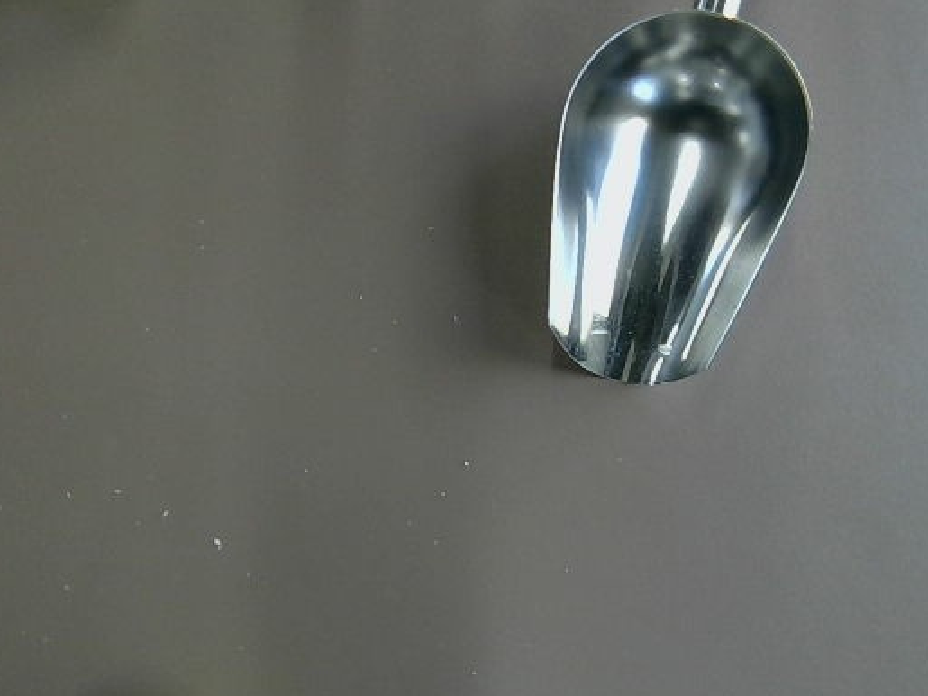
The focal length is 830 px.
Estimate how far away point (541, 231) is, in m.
0.365
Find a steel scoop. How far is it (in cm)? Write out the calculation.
Pixel: (683, 136)
Edges: (560, 134), (803, 169)
Apparent size = √((803 − 560)² + (169 − 134)²) = 246 px
Real size ≈ 9.5 cm
Distance = focal length × real size ÷ apparent size = 830 × 9.5 ÷ 246 = 32.1 cm
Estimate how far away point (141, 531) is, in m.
0.363
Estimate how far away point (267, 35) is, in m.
0.386
